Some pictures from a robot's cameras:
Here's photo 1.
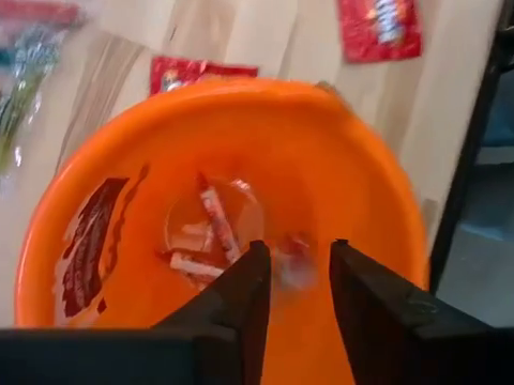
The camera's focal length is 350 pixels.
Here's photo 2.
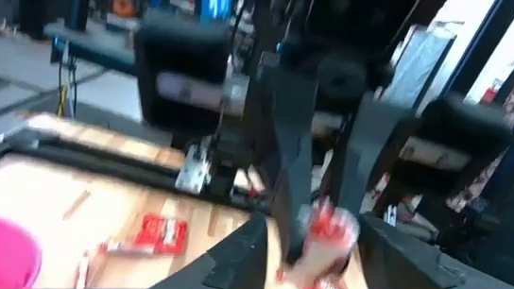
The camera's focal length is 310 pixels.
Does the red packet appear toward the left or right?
left
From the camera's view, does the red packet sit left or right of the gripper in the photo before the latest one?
right
